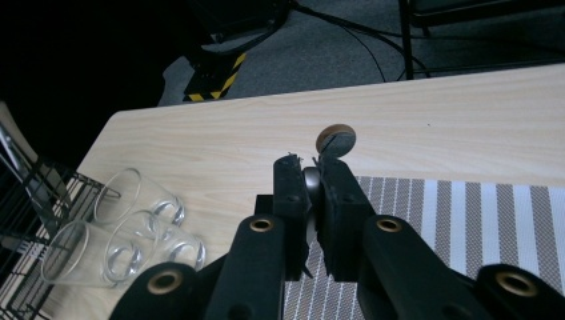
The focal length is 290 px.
Verify: point (x=319, y=72) has smaller depth from the camera than point (x=112, y=216).
no
Estimate depth: point (x=471, y=115). Answer in cm. Answer in a sentence.
It's roughly 29.3 centimeters from the lens.
Report the depth value at point (x=89, y=294). Answer in cm. Answer in a sentence.
Its depth is about 40.3 centimeters.
What distance separates point (x=144, y=92) from the camera, in cm? Tell me briefly.
Roughly 149.6 centimeters from the viewpoint.
checking depth order, point (x=211, y=66) or point (x=236, y=104) nearer the camera? Answer in a sentence.
Point (x=236, y=104) is closest.
